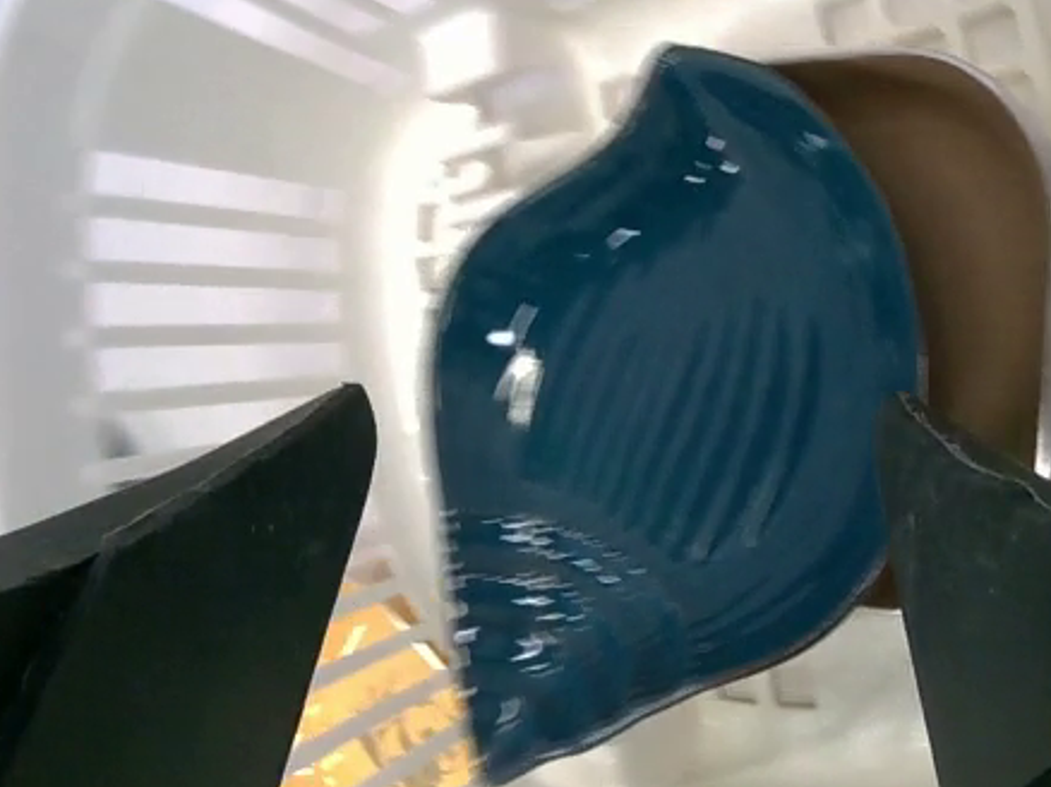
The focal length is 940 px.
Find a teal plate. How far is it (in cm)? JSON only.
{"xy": [661, 440], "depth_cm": 25.3}
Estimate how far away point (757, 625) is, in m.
0.231
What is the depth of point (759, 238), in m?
0.242
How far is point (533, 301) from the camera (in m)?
0.282
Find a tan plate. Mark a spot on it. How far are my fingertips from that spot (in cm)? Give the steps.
Where the fingertips would meet: at (620, 414), depth ≈ 14.9 cm
Tan plate: at (977, 260), depth ≈ 21.6 cm
Ahead = object depth - fingertip depth = 21.6 - 14.9 = 6.7 cm
Right of the fingertips ≈ 7.9 cm
Down from the fingertips ≈ -2.8 cm
Straight-line distance = √(ahead² + right² + down²) = √(6.7² + 7.9² + (-2.8)²) = 10.7 cm
